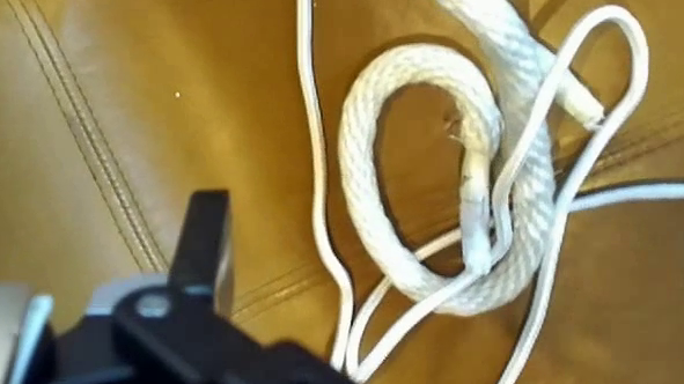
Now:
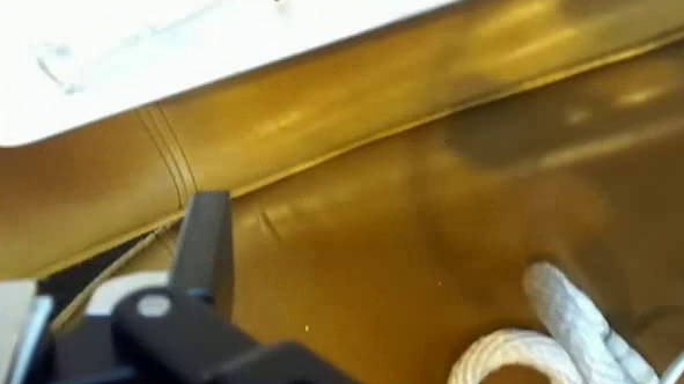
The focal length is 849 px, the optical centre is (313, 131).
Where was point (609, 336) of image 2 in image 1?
[511, 25]
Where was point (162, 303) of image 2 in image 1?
on the gripper
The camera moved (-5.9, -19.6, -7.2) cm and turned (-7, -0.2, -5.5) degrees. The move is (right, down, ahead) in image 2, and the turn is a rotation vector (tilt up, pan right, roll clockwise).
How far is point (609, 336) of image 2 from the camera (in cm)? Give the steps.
Same point in image 1: (511, 25)
Lens distortion: small
Corrected for the turn = (511, 25) rotated by (7, 0.2, 5.5) degrees = (533, -62)
Disparity in y = -62 - 336 = -398 px
Pixels from centre = -62 - 131 = -193 px
Depth = (focal length * move down - pixels from centre * move ahead) / disparity = (849 * (-19.6) - (-193) * (-7.2)) / (-398) = (-16640.4 - 1389.6) / (-398) = -18030 / (-398) = 45.3 cm
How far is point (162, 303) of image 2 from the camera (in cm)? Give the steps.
Same point in image 1: it moves with the camera, so can't triangulate
Depth by eye ~ 11.6 cm
